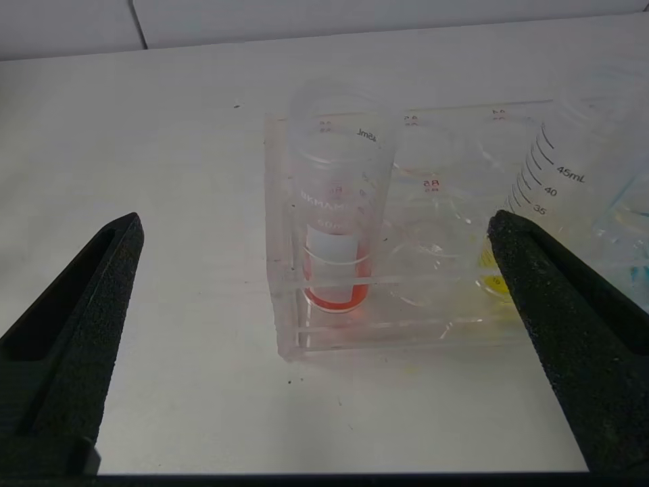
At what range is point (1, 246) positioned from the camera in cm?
23.2

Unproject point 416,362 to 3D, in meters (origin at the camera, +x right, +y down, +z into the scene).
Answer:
(0.042, 0.055, 0.205)

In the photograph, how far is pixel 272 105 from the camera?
30.0 cm

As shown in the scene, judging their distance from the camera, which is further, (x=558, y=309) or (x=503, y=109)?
(x=503, y=109)

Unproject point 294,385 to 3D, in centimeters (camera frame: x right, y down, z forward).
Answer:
(-1.4, 6.4, 19.7)

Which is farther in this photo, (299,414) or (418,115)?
(418,115)

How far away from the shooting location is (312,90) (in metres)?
0.308

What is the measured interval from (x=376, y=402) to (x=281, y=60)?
10.02 inches

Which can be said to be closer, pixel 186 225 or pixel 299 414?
pixel 299 414

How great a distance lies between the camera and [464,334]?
0.213 m

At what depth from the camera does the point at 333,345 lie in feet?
0.679

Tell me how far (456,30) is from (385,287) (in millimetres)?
242

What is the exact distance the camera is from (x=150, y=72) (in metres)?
0.320

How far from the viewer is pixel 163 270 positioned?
8.94 inches

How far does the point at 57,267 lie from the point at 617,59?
0.397 m

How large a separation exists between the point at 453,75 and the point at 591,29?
0.414 feet

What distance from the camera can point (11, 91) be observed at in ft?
1.006
